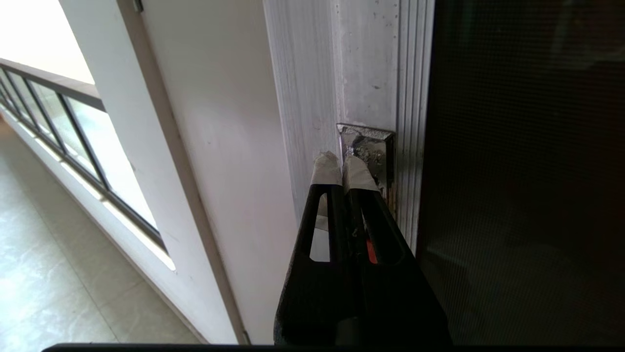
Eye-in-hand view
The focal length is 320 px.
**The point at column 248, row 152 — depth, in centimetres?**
59.0 centimetres

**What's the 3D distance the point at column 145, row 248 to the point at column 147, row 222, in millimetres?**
149 millimetres

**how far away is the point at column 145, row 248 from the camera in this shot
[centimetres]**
159.8 centimetres

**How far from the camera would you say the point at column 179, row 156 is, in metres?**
0.803 metres

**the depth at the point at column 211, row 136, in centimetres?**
65.6 centimetres

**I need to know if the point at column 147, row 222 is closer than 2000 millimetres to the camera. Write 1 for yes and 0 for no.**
1

